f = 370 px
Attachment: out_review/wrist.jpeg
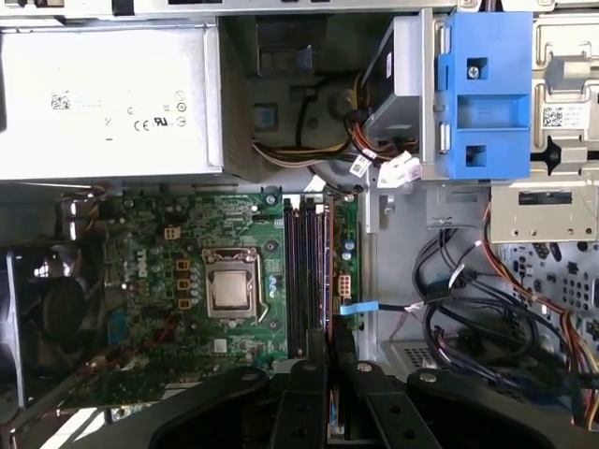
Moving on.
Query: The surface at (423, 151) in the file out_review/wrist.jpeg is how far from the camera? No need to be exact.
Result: 19 cm
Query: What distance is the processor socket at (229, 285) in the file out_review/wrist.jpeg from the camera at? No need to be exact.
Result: 34 cm
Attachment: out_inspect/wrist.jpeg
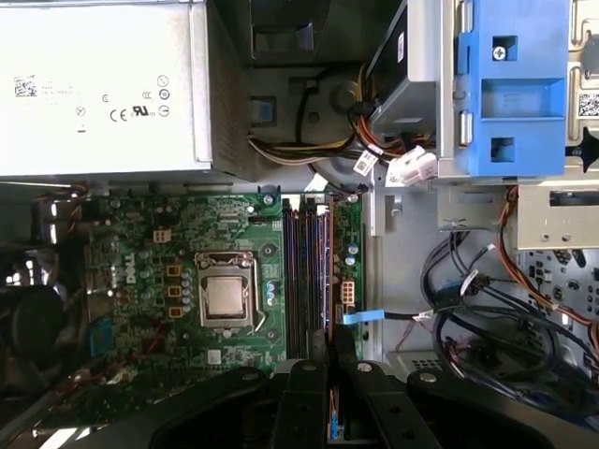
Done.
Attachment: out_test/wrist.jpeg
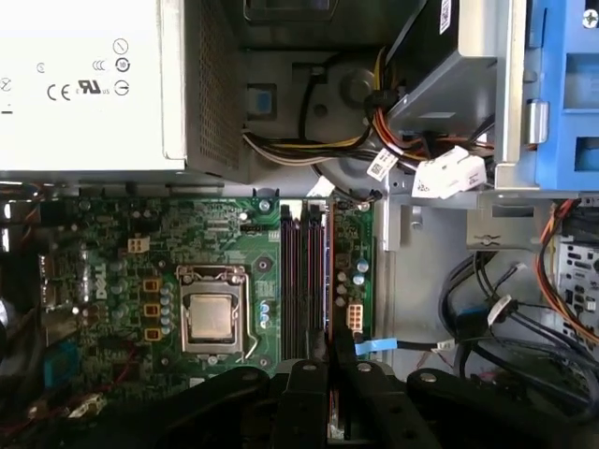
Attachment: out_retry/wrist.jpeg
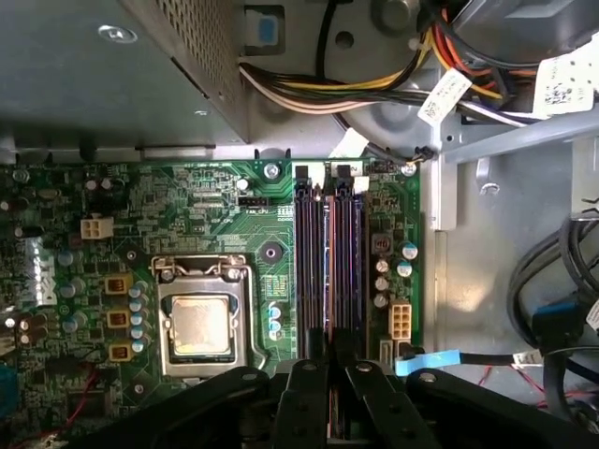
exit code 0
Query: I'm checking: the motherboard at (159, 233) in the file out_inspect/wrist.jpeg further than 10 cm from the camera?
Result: yes
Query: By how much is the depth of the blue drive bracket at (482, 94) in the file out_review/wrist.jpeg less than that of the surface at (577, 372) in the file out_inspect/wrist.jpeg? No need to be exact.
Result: 8 cm
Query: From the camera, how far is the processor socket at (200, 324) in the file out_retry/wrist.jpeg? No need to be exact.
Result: 20 cm
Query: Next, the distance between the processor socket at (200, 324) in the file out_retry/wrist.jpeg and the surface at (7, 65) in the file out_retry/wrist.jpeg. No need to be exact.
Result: 15 cm
